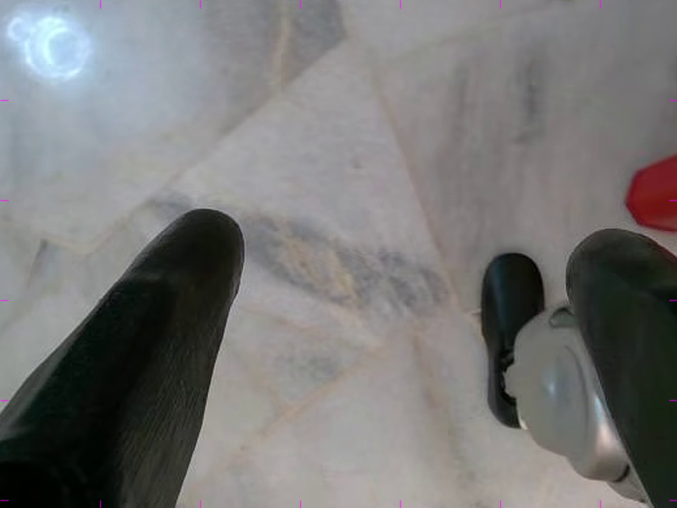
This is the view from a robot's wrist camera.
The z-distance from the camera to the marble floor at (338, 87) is 62.2 cm.
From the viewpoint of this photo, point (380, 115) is 61.6 cm away.
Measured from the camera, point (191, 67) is 64.8 cm away.
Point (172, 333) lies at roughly 6.9 cm from the camera.
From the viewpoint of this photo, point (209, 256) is 9.0 cm away.
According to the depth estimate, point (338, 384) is 61.2 cm from the camera.
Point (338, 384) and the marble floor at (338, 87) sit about 35.0 cm from each other.
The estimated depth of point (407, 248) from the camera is 61.5 cm.
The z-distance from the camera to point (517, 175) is 59.7 cm.
